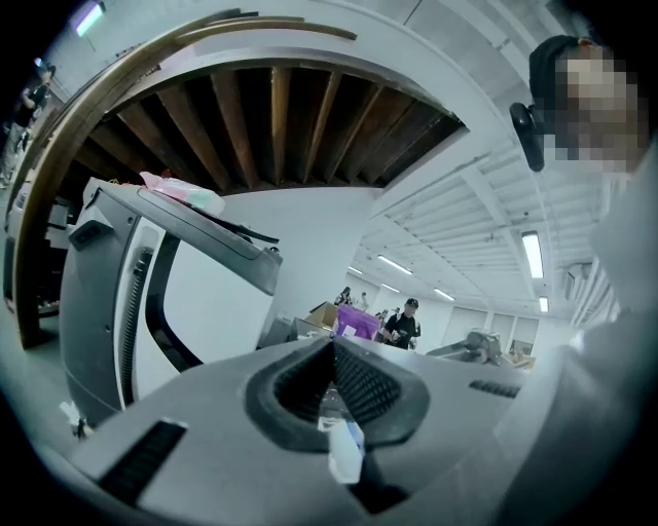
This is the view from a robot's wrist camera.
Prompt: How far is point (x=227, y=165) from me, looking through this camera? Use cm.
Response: 109.2 centimeters

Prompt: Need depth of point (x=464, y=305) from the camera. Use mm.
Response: 4128 millimeters

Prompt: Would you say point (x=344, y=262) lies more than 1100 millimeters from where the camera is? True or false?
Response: True

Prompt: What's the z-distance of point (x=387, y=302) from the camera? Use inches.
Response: 208.6 inches

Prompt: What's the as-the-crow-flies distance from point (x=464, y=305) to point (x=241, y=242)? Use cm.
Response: 622.7 centimeters

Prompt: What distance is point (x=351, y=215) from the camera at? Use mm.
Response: 1773 millimeters

